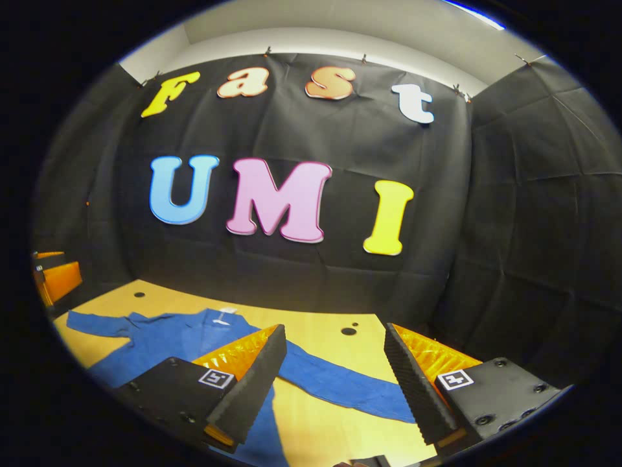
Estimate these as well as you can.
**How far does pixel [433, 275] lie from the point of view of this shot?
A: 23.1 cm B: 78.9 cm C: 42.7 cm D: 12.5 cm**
B

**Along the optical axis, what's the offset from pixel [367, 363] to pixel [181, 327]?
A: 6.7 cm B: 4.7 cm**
A

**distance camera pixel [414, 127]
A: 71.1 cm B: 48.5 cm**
A

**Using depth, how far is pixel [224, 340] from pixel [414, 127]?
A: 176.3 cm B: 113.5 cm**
B

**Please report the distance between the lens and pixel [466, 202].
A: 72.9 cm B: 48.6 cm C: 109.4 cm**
A

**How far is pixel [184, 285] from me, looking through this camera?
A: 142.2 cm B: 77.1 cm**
B

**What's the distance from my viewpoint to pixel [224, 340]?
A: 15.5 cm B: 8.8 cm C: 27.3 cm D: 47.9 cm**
D

